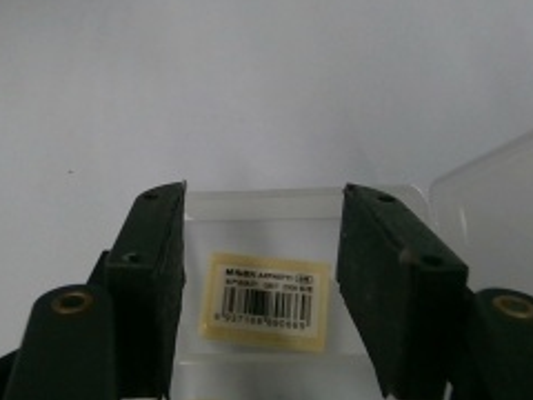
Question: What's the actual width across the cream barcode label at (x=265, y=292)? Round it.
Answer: 3cm

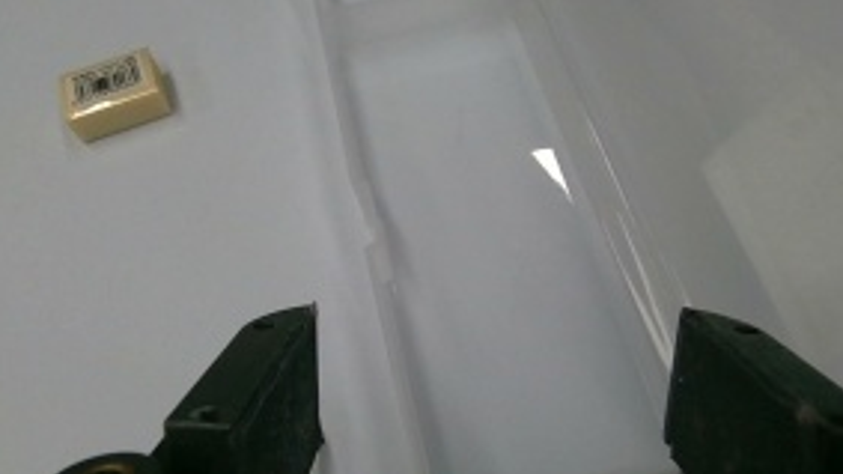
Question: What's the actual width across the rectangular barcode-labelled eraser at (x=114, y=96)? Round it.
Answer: 2cm

